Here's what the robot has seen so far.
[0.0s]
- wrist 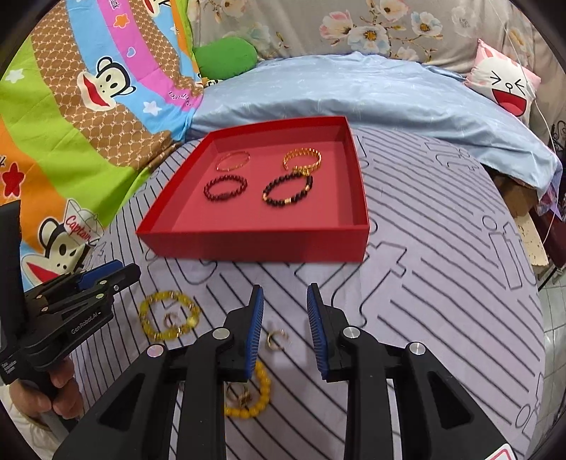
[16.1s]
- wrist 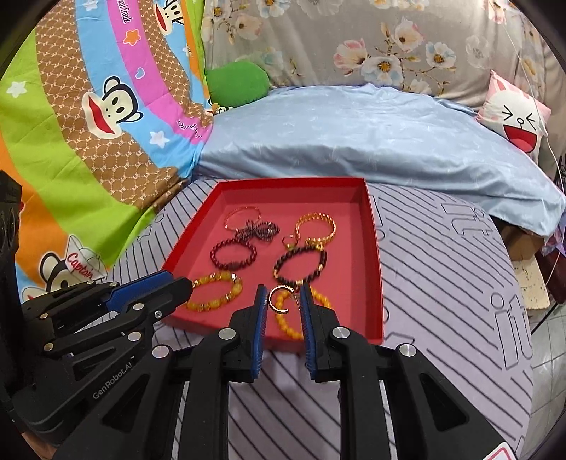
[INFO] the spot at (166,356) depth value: 2.5 inches
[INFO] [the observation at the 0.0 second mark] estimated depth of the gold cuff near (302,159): 12.5 inches
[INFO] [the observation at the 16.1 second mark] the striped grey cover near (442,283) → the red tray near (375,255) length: 4.2 inches
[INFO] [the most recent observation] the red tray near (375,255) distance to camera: 8.2 inches
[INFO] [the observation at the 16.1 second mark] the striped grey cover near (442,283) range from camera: 8.3 inches
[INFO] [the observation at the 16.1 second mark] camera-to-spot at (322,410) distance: 5.9 inches
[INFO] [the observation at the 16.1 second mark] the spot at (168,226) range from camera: 14.7 inches
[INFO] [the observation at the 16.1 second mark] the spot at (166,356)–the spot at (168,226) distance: 14.3 inches
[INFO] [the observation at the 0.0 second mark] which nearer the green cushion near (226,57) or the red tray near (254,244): the red tray
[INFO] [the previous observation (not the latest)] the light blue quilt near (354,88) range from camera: 17.7 inches
